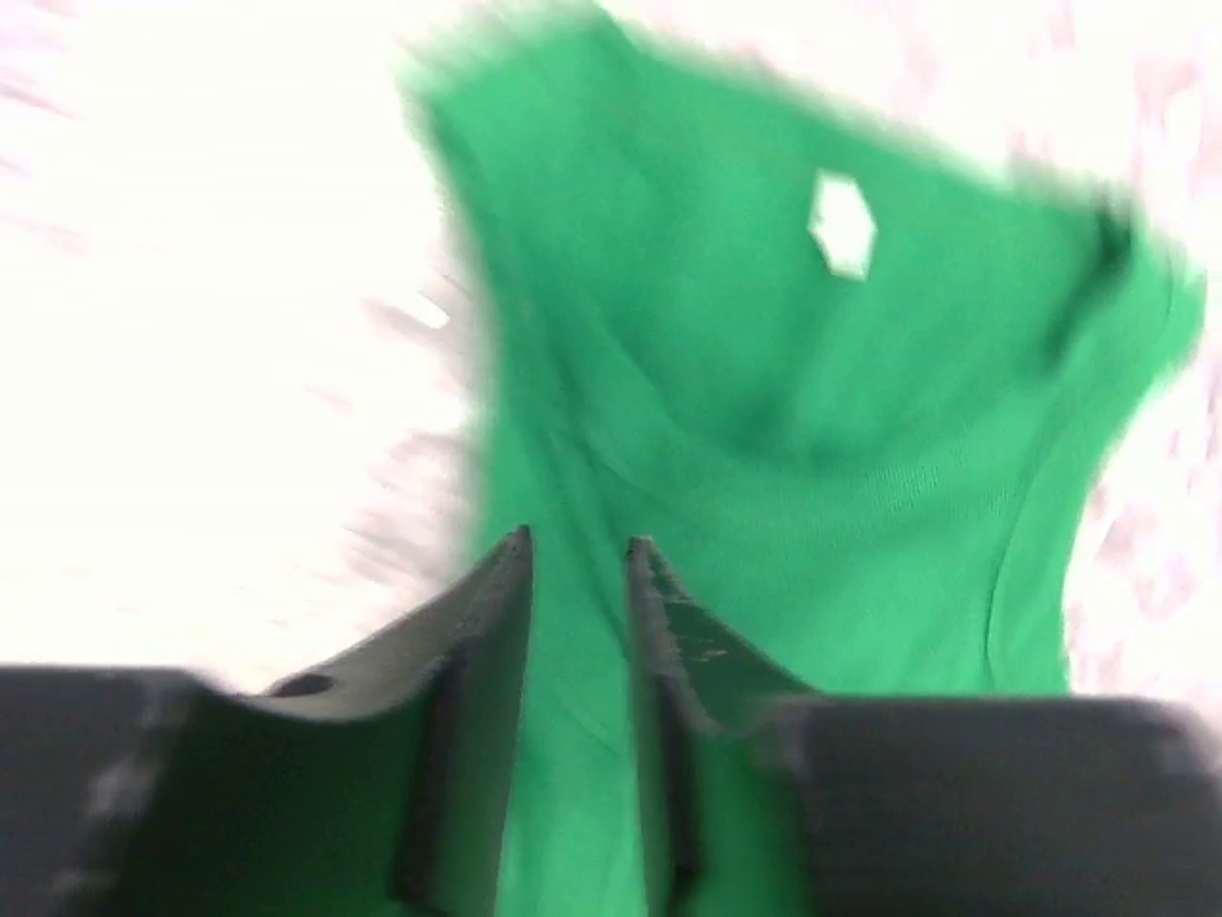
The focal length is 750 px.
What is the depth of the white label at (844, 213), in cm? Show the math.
Actual size: about 2.8 cm
Edges: (835, 273), (850, 179)
Size in pixels = sqrt((850 - 835)^2 + (273 - 179)^2) = 95 px
Depth = focal length * actual size / size in pixels = 750 * 2.8 / 95 = 22.1 cm
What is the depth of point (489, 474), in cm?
22.0
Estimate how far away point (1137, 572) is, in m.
0.290
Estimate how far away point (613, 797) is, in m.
0.257
